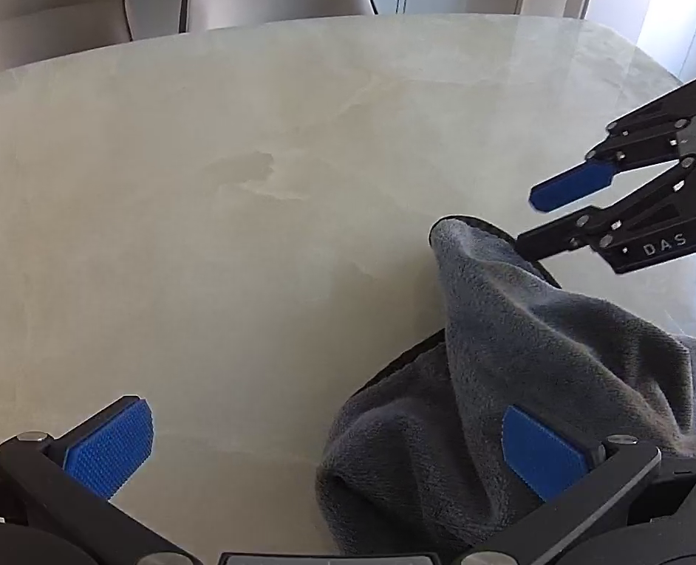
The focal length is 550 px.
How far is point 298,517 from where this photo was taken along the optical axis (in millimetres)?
235

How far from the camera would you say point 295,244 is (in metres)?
0.343

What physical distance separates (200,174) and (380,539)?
275mm

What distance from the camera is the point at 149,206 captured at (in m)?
0.357

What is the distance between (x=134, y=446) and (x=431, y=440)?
0.453 feet

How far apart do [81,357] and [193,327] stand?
66 mm

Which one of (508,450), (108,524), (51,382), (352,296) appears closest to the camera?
(108,524)

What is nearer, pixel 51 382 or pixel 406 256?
pixel 51 382

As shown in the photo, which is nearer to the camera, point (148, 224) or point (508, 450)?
point (508, 450)

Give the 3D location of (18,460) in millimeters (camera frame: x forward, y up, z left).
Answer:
(83, -32, 59)

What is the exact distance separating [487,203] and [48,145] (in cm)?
34.8

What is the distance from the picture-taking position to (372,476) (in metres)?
0.222

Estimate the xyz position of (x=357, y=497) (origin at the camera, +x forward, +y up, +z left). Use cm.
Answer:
(22.3, -9.1, -0.5)

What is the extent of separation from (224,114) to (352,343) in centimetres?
24.1

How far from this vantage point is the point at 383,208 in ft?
1.220

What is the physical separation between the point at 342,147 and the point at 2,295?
266mm

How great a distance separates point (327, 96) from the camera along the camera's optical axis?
1.511ft

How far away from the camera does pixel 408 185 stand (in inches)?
15.35

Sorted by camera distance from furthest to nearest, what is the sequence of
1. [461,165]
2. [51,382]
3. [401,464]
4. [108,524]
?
[461,165]
[51,382]
[401,464]
[108,524]

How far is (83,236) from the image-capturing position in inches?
13.17

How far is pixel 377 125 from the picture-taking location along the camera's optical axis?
43.7 centimetres

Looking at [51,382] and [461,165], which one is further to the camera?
[461,165]

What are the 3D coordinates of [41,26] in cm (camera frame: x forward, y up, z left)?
(87.0, 49.4, 59.1)
